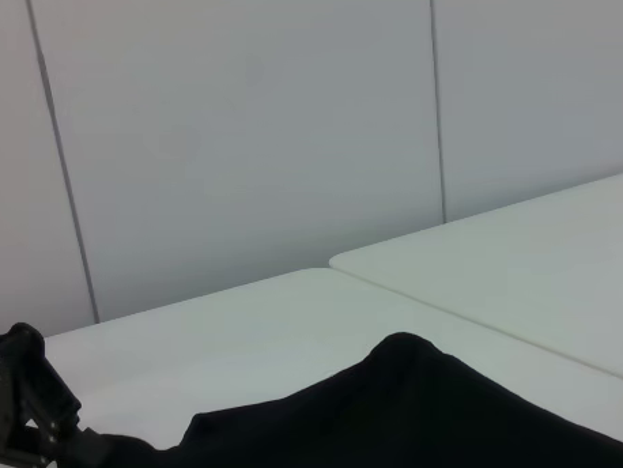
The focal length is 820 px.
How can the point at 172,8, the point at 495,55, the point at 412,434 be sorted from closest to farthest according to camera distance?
the point at 412,434
the point at 172,8
the point at 495,55

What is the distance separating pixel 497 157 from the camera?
3.111 feet

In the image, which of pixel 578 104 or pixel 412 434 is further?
pixel 578 104

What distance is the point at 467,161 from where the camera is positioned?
93.1 cm

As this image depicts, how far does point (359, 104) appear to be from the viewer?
0.856 meters

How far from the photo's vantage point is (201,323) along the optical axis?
2.295 ft

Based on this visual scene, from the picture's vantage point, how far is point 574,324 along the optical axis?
59.4 cm

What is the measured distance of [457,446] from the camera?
0.444 metres

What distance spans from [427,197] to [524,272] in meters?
0.217

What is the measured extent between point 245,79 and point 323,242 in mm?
187

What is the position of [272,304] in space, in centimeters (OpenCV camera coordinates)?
(-3.4, 6.2, 72.4)

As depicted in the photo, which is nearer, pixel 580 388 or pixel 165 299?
pixel 580 388

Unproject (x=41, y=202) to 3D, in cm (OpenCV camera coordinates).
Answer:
(-23.7, -2.8, 74.0)

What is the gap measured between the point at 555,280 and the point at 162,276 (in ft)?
1.201

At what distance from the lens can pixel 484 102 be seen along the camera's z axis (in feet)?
3.031

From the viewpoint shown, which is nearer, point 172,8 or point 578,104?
point 172,8

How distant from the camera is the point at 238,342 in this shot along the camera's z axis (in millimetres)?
643

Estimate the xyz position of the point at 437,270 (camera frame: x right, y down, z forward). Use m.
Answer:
(0.116, 0.033, 0.757)

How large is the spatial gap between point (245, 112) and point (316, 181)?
10.4cm

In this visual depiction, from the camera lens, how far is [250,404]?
532mm

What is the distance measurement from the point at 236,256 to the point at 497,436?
0.427 meters

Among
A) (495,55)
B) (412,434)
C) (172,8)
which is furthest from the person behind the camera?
(495,55)

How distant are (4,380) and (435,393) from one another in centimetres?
24.9
